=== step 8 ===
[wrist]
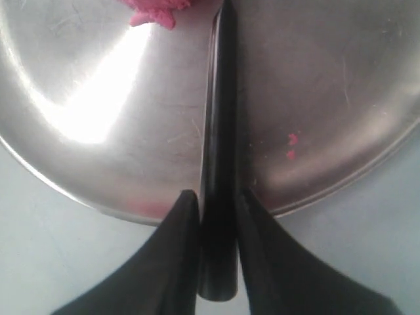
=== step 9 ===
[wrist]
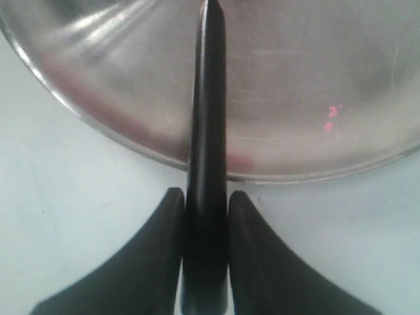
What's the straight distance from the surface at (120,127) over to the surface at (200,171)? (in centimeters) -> 5.0 cm.
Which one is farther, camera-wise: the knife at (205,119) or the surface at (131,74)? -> The surface at (131,74).
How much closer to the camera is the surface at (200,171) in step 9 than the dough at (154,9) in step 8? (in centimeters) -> 3.5 cm.
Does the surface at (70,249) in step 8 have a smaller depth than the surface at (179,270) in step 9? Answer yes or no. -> No.
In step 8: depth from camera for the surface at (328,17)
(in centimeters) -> 13.9 cm.
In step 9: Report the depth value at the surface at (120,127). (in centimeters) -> 14.5 cm.
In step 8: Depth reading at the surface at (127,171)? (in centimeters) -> 15.5 cm.
